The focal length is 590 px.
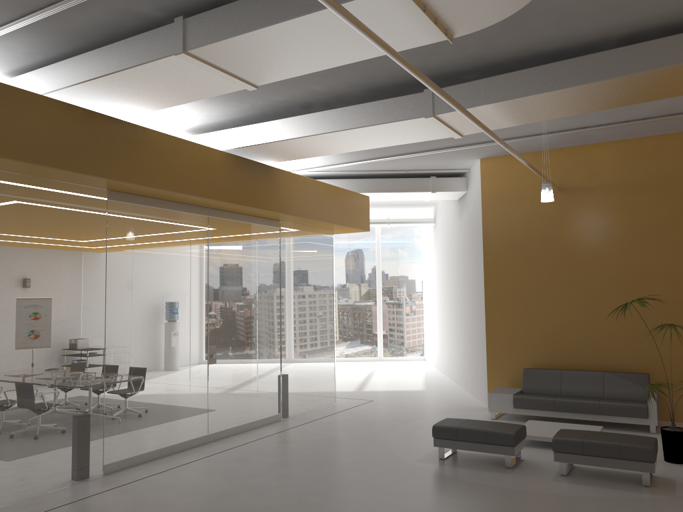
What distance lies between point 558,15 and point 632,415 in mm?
5834

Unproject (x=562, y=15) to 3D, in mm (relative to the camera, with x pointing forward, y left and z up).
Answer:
(5367, -2006, 2188)

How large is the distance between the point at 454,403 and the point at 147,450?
19.1ft

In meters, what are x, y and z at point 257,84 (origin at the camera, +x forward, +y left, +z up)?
(5.89, 0.84, 1.71)

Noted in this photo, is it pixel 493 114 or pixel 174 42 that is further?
pixel 493 114

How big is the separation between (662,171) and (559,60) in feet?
13.5

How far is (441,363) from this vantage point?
15608 millimetres

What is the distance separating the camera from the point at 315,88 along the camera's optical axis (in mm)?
7130

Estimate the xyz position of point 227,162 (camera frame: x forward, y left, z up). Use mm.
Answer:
(8081, 1554, 1280)

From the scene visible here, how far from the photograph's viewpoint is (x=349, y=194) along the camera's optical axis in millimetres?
11017

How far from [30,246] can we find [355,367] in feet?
39.2

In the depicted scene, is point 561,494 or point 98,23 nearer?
point 98,23

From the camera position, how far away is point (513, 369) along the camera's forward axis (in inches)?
408

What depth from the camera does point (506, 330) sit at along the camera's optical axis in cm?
1046

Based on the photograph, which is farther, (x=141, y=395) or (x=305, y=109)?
(x=305, y=109)

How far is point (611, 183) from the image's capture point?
32.0ft

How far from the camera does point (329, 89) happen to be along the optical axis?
718cm

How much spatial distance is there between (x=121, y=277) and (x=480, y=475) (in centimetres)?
473

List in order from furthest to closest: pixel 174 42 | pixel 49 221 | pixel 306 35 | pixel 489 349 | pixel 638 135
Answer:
pixel 489 349 > pixel 638 135 > pixel 49 221 > pixel 174 42 > pixel 306 35

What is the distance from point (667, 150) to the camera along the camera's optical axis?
30.7ft

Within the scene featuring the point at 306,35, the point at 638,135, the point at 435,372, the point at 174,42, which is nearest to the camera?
the point at 306,35

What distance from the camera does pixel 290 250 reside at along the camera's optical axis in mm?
10126

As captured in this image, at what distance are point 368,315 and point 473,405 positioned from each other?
26.6 ft
